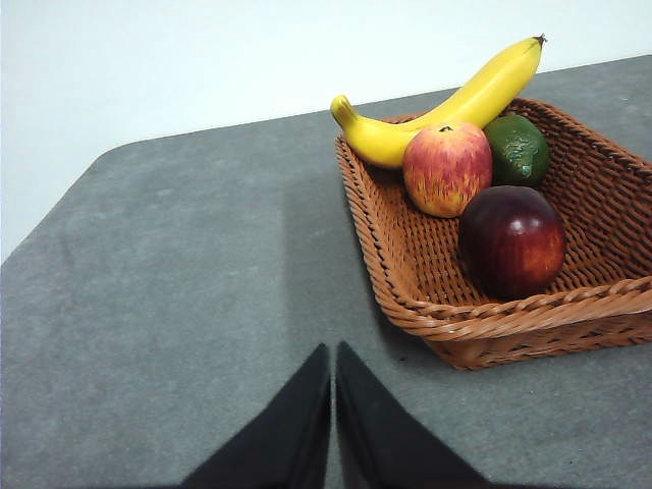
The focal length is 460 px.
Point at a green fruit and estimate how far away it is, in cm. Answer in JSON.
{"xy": [518, 149], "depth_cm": 36.8}
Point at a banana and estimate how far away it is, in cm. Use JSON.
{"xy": [467, 104], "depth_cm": 40.2}
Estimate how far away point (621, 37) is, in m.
0.713
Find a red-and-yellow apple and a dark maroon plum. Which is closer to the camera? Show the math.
Red-and-yellow apple: at (447, 168), depth ≈ 34.3 cm
Dark maroon plum: at (510, 239), depth ≈ 26.3 cm
Depths: 26.3 < 34.3
Closer to the camera: dark maroon plum
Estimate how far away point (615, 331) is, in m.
0.237
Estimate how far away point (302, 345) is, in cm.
29.3
